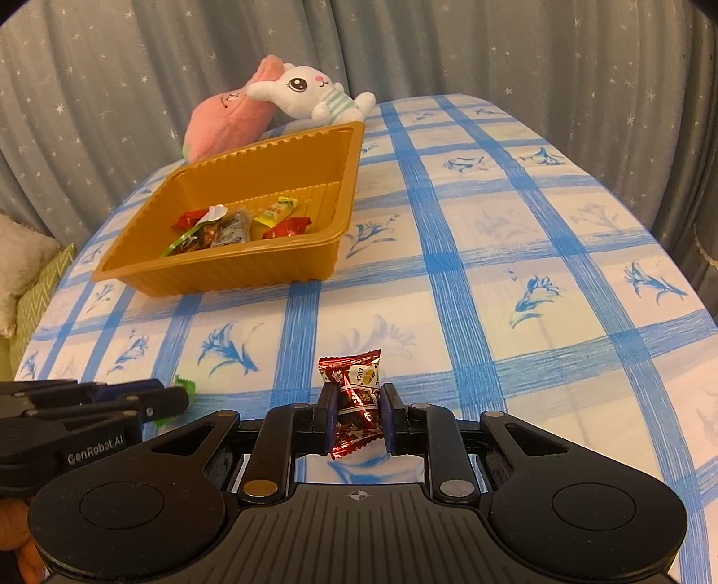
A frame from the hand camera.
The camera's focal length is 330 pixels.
**Is the point at (x=326, y=414) more than 1.9 inches from where the picture was taken? Answer in JSON.**
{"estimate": true}

**Looking from the camera, how much further away is the point at (x=361, y=329) than the dark red-wrapped candy seen at (x=354, y=395)? I need it in inches. Answer in JSON.**
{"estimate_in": 3.8}

**How far into the scene is the point at (x=623, y=268), counting from the camera? I need it in inches. Answer in JSON.**
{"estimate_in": 8.4}

**Which is the closer of the two, the point at (x=234, y=66) or the point at (x=558, y=393)? Answer in JSON.**
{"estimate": "point at (x=558, y=393)"}

